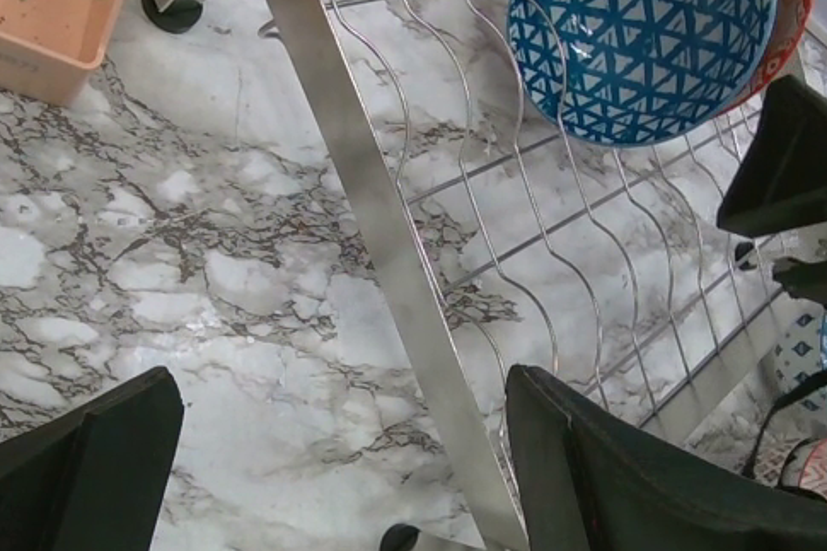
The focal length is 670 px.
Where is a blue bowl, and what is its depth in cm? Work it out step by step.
Pixel: (641, 7)
Edges: (510, 12), (774, 12)
Apparent size = 774 - 510 = 264 px
True size ≈ 11.6 cm
Depth = focal length * true size / apparent size = 670 * 11.6 / 264 = 29.4 cm
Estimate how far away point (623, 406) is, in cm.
42.8
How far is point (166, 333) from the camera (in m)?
0.263
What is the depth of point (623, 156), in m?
0.447
